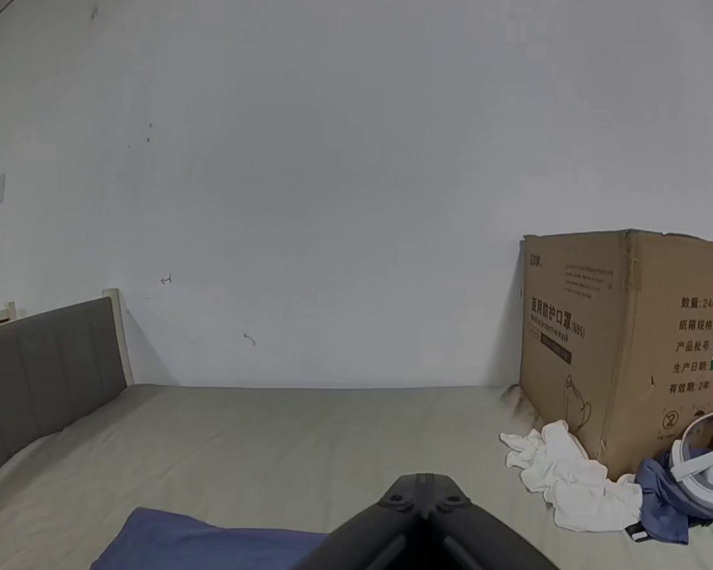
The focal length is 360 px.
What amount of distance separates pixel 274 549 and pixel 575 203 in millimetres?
1234

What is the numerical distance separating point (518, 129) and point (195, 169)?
110.3cm

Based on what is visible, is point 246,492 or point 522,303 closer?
point 246,492

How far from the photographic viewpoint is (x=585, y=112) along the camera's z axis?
99.1 cm

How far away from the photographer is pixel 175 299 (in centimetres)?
126.6

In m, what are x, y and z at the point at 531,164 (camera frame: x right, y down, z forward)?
(0.544, -0.406, 1.043)

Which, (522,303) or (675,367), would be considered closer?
(675,367)

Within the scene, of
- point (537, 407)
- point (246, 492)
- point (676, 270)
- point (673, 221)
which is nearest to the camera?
point (676, 270)

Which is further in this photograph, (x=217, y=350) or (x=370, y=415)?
(x=217, y=350)

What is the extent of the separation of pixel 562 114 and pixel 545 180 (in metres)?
0.252

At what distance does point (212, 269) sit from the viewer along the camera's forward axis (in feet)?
4.046

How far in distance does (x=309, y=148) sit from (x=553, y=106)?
81.5cm

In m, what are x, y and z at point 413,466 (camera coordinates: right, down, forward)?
(0.110, 0.373, 0.679)

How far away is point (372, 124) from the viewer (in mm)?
1108

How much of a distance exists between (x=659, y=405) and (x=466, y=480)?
40.0cm

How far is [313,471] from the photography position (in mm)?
685

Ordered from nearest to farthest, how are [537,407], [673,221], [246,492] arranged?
[246,492]
[537,407]
[673,221]

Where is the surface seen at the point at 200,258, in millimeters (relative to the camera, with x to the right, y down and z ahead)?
(-559, -104, 1236)

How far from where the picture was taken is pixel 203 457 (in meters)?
0.751

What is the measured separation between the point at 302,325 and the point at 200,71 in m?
1.039

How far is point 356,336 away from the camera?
46.54 inches

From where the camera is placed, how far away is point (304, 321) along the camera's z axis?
47.34 inches

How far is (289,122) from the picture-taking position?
1146 mm
